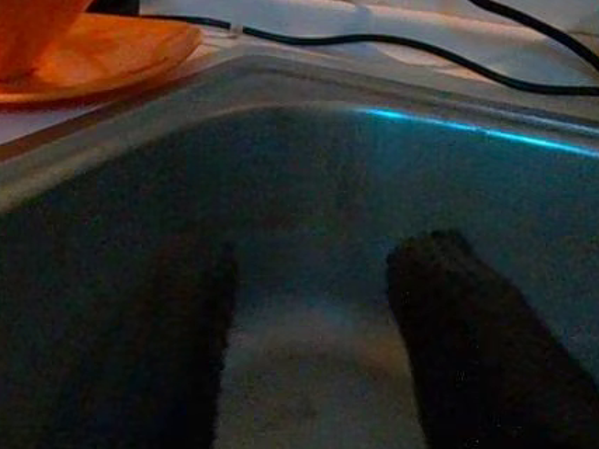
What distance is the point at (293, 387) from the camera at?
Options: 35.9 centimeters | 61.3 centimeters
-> 35.9 centimeters
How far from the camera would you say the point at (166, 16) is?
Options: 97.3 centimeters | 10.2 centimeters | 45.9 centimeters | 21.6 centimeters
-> 45.9 centimeters
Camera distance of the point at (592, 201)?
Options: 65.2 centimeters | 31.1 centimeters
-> 31.1 centimeters
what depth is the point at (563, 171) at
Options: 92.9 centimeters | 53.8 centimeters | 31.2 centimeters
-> 31.2 centimeters
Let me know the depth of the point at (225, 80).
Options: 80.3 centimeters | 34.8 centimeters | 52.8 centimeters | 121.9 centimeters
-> 34.8 centimeters
